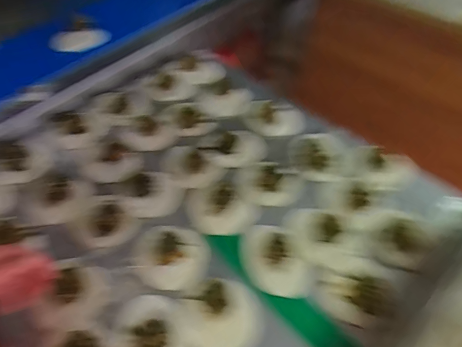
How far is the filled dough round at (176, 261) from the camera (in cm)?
44.7
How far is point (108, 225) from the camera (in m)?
0.466
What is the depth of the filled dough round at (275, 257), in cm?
44.4
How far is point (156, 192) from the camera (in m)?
0.501
